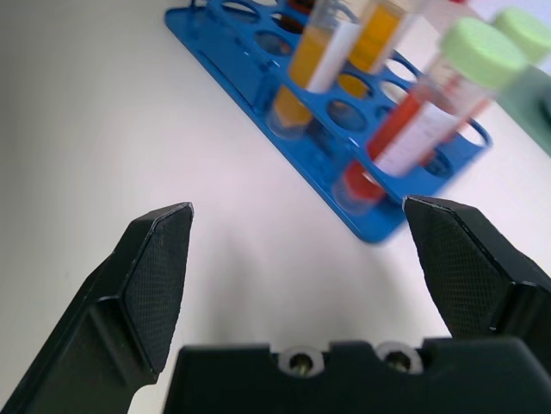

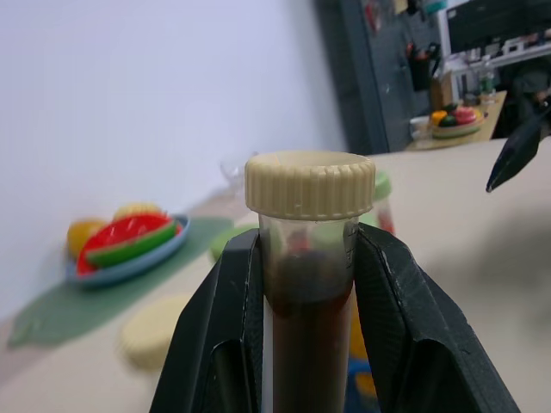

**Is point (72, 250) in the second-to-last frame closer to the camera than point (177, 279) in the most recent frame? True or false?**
true

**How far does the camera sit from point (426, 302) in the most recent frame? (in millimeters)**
63

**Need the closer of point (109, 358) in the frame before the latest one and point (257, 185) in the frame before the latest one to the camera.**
point (109, 358) in the frame before the latest one

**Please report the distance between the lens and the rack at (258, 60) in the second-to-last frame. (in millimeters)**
214

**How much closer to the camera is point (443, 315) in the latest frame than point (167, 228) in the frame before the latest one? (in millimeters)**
22

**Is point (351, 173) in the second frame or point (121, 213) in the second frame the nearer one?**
point (351, 173) in the second frame

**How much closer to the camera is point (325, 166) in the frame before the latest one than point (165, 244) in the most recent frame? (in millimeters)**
264

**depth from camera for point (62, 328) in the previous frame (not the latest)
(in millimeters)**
55

